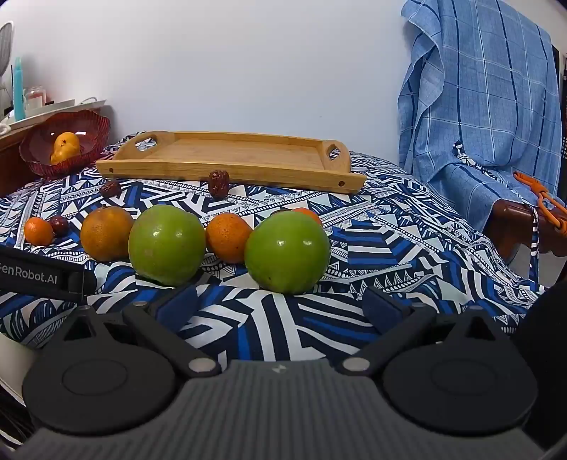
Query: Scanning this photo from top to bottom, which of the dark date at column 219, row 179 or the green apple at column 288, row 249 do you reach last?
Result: The green apple
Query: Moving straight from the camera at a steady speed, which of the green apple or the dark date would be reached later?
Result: The dark date
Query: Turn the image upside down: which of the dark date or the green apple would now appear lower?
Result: The dark date
